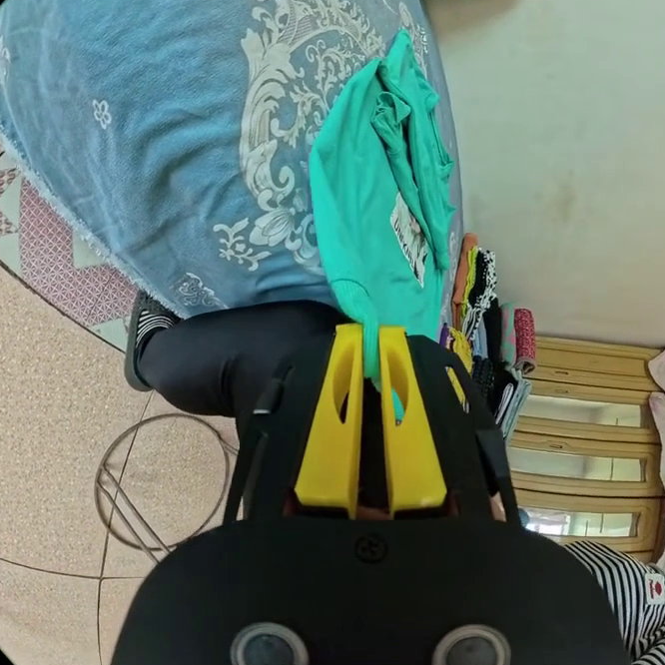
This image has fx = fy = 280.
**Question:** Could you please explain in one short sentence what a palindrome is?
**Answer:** A palindrome is a word or phrase that reads the same forwards and backwards.

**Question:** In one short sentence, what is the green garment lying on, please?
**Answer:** The green garment is lying on a blue cover with a pale floral design.

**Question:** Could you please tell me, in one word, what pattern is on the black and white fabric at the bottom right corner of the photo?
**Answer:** Striped

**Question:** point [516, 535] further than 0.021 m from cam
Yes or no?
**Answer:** Yes

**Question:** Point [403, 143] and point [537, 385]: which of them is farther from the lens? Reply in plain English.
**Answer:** Point [537, 385], it's more distant.

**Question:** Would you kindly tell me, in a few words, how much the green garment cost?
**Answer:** Sorry, the photo can't show that.

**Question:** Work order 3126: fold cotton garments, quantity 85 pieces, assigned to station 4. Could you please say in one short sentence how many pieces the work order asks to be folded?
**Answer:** The work order asks for 85 pieces to be folded.

